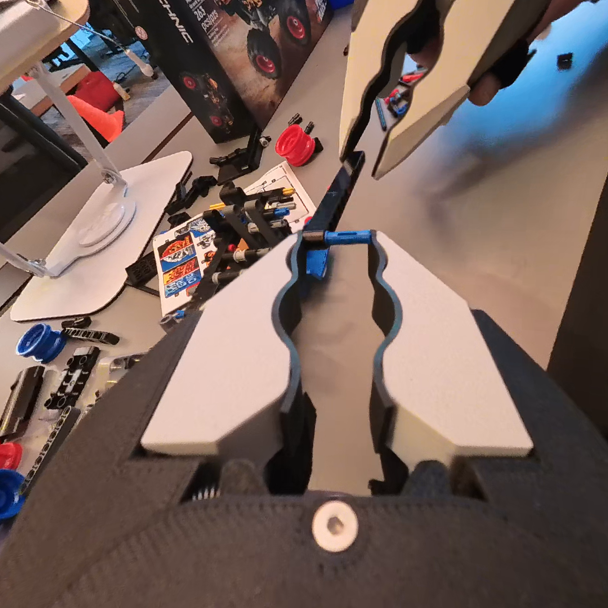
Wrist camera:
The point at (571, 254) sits 0.172 meters from the camera.
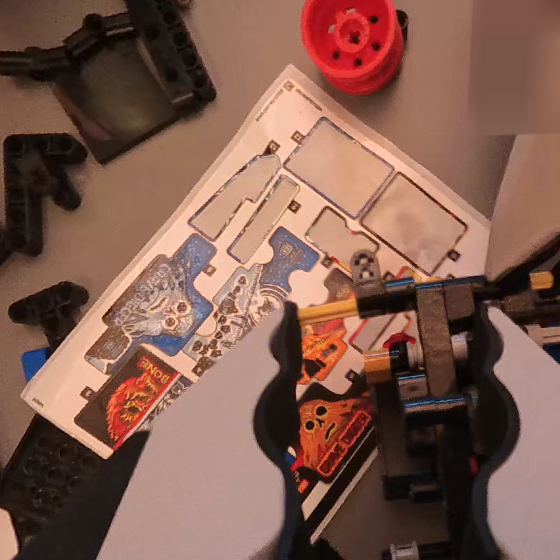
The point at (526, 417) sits 0.084 meters from the camera.
